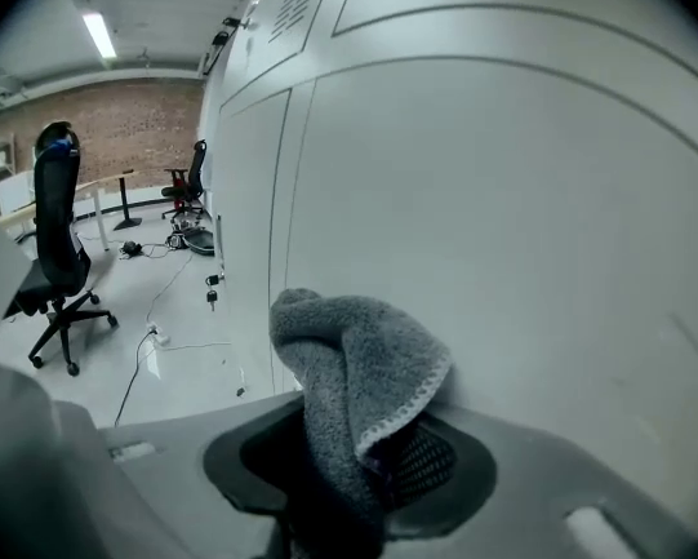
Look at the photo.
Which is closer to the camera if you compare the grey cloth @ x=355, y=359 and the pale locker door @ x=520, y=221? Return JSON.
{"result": "pale locker door"}
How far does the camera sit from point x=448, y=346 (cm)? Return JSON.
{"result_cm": 6.6}
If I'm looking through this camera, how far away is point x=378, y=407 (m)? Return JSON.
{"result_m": 0.065}
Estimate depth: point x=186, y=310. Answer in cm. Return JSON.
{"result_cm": 99.9}
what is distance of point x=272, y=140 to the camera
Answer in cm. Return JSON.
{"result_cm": 12.6}
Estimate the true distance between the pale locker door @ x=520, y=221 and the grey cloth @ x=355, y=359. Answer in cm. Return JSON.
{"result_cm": 7.5}
